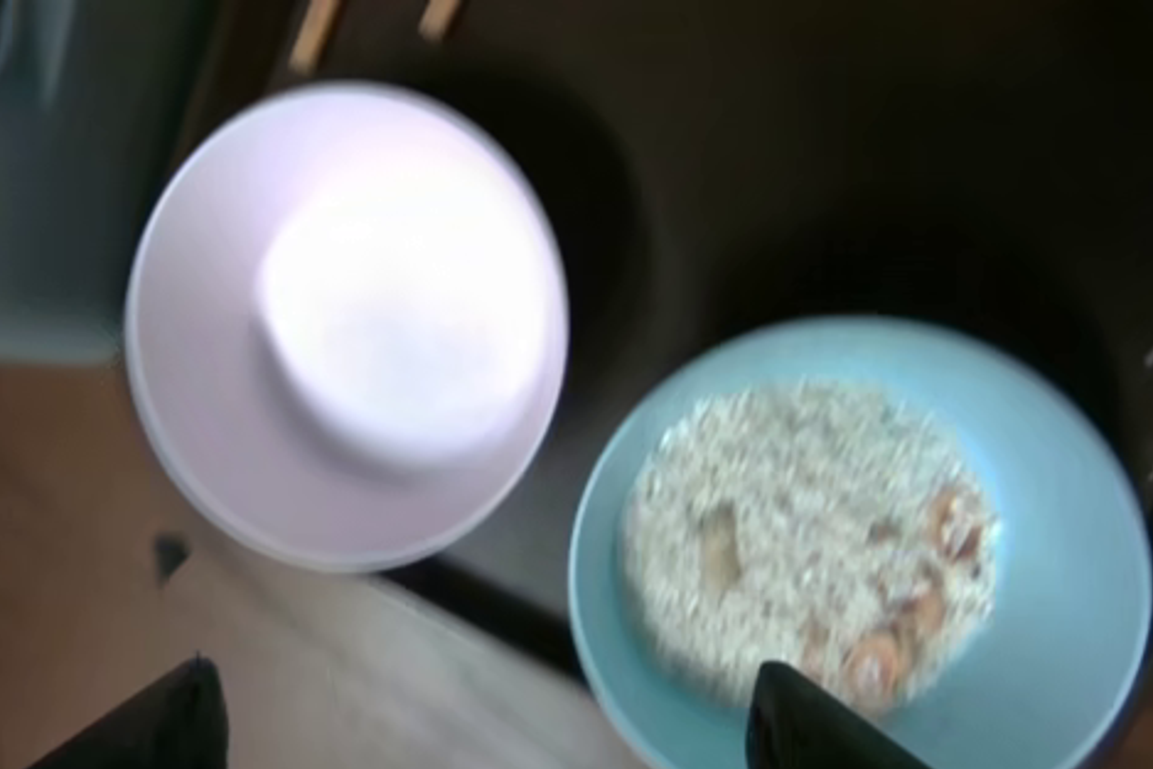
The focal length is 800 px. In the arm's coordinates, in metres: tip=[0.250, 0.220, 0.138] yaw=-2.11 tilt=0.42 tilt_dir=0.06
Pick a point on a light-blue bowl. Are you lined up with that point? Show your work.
Light-blue bowl: pixel (1021, 703)
Where the gripper would land: (584, 547)
Gap right in the image ≈ 0.101 m
Gap up in the image ≈ -0.034 m
Image right, in the arm's axes = (cos(yaw), sin(yaw)) = (cos(-2.11), sin(-2.11)) = (-0.513, -0.858)
Image up, in the arm's axes = (-sin(yaw), cos(yaw)) = (0.858, -0.513)
Move = gap right × image right + gap up × image up = 0.101 × (-0.513, -0.858) + (-0.034) × (0.858, -0.513) = (-0.081, -0.069) m
Target = tip + move = (0.250, 0.220) + (-0.081, -0.069) = (0.169, 0.151) m
Length of the move = √((-0.081)² + (-0.069)²) = 0.106 m
Lined up (within 0.02 m)? 0.106 ≥ 0.02, so no
